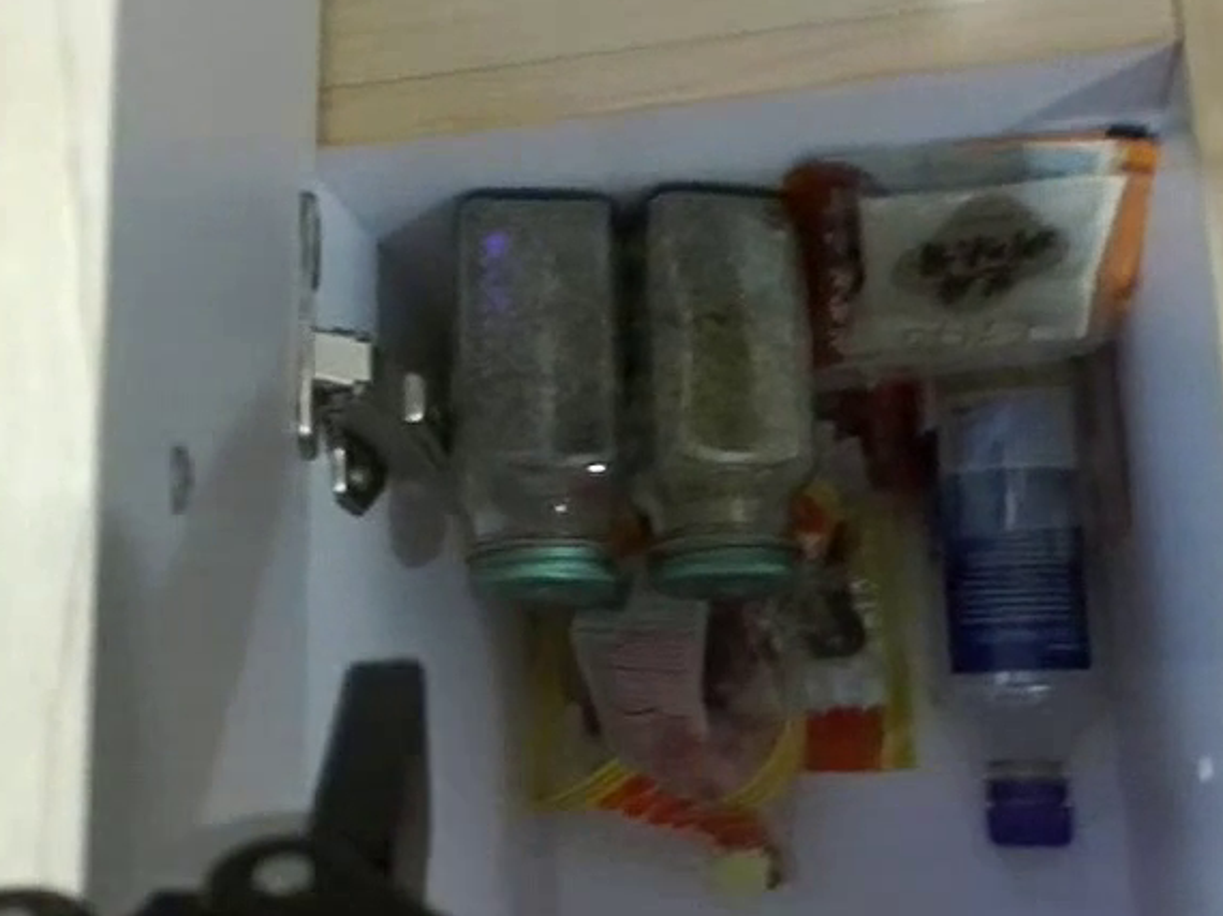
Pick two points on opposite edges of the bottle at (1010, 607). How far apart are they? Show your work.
True size ≈ 5.1 cm
Edge pixels: (943, 613), (1088, 602)
Apparent size = √((1088 − 943)² + (613 − 602)²) = 145 px
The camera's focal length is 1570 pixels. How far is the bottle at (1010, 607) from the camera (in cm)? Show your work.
Distance = focal length × true size ÷ apparent size = 1570 × 5.1 ÷ 145 = 55.2 cm
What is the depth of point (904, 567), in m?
0.623
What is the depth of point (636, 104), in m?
0.391
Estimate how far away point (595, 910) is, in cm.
62.6
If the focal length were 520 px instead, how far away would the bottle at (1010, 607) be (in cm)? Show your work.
Distance = focal length × true size ÷ apparent size = 520 × 5.1 ÷ 145 = 18.3 cm
